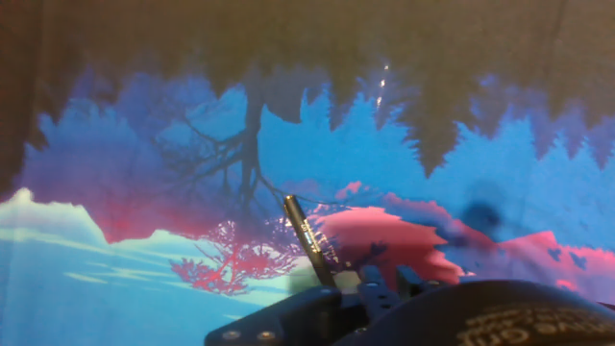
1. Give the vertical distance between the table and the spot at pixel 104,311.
0.0 cm
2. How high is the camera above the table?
37.7 cm
